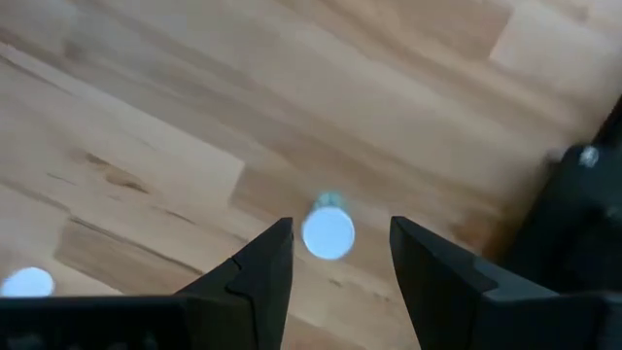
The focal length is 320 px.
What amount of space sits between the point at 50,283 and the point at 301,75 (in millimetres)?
249

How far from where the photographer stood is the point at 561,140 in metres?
0.210

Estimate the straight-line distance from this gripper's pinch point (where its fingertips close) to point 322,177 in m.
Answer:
0.113

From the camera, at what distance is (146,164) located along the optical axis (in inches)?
8.83

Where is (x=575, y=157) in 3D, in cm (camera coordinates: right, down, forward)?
(15.9, -1.1, 19.2)

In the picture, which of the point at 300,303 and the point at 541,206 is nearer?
the point at 541,206

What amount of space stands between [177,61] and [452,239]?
22.8cm

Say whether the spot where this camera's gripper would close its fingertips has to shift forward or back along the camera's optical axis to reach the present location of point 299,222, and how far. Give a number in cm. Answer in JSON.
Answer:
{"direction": "forward", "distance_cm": 11.8}

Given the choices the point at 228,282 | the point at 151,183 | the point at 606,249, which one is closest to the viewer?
the point at 228,282

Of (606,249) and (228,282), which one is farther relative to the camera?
(606,249)

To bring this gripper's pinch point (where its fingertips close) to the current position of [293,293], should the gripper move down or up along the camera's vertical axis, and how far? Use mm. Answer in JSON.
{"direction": "down", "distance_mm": 70}

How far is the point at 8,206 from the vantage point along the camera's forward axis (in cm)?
23.4

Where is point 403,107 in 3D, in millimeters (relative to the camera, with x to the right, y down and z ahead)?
(58, -46, 212)

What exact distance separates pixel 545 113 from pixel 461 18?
0.084 m

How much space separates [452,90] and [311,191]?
0.382ft

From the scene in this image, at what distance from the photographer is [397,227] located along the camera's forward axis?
0.327 feet

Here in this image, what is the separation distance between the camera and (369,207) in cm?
22.3

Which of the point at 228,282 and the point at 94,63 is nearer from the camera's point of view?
the point at 228,282

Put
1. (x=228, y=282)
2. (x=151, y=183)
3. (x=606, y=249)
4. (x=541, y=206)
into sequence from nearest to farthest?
(x=228, y=282) < (x=606, y=249) < (x=541, y=206) < (x=151, y=183)

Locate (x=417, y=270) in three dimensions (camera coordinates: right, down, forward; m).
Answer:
(0.027, 0.025, 0.084)

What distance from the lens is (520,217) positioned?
220 millimetres

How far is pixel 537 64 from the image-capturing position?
0.204m

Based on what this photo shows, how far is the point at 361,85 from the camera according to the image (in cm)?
21.1

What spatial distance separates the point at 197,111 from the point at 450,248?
7.50 inches

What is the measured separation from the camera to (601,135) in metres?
0.202

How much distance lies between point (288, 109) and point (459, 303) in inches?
6.82

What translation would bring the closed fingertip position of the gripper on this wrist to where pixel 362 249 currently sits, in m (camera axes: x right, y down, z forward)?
(0.022, 0.035, 0.119)
